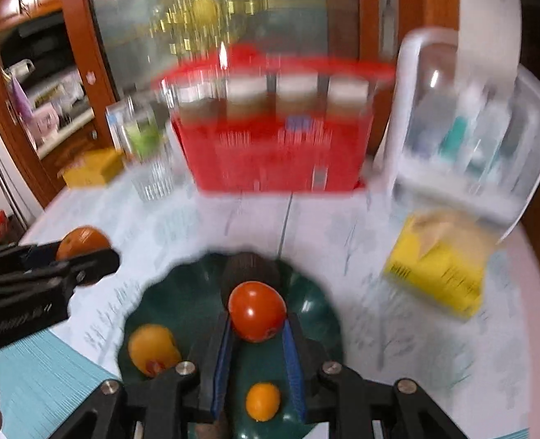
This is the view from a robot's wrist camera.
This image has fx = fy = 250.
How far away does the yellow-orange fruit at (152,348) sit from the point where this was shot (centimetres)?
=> 19.4cm
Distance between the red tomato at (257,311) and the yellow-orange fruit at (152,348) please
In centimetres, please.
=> 15.8cm
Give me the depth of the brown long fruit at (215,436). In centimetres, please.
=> 14.9cm
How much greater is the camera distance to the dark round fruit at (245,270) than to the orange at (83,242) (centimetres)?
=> 11.1cm
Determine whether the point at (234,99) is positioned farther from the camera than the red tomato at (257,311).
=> Yes
